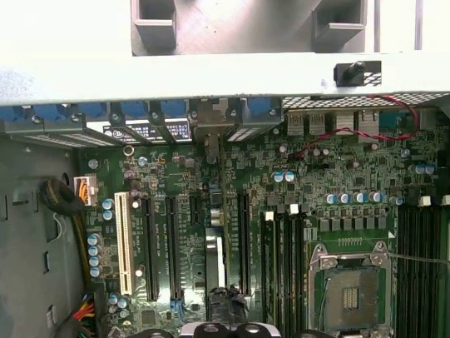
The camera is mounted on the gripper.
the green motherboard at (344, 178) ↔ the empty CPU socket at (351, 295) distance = 10.6 centimetres
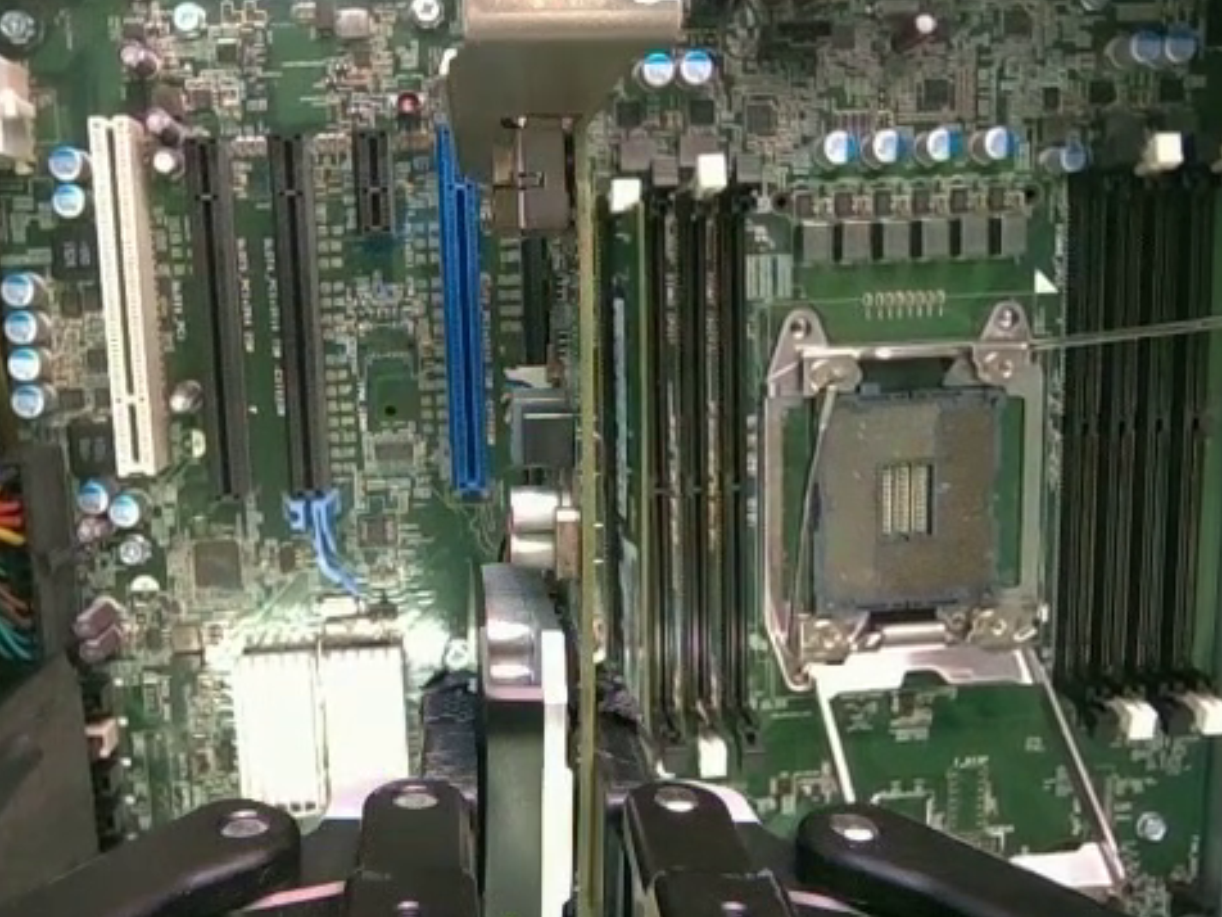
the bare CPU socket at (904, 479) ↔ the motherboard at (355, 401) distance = 14.7 centimetres
